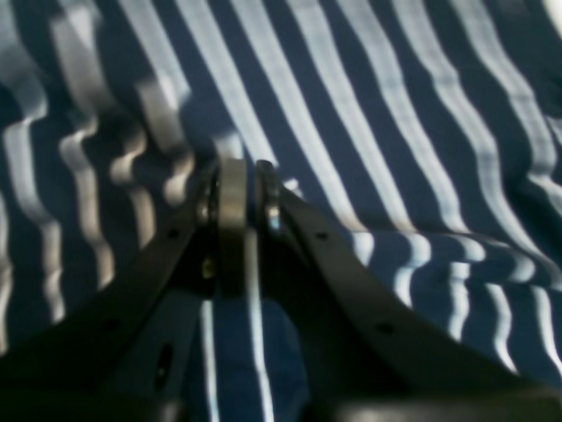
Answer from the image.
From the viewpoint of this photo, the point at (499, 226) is 171 mm away.
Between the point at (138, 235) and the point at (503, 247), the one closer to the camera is the point at (138, 235).
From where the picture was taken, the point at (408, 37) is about 166 mm away.
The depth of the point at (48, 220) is 133 mm.
